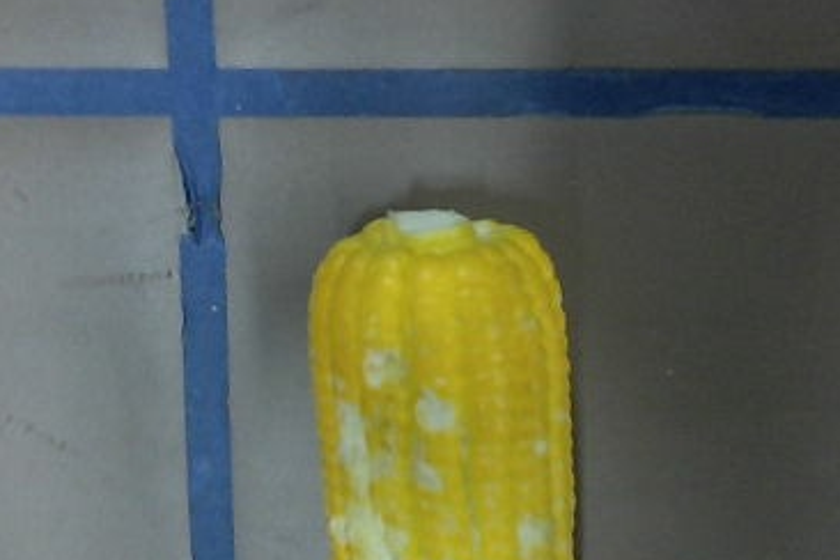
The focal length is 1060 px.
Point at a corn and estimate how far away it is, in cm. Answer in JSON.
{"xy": [441, 372], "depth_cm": 18.6}
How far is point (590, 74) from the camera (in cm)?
21.9
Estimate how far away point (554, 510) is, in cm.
20.1
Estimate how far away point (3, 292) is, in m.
0.23
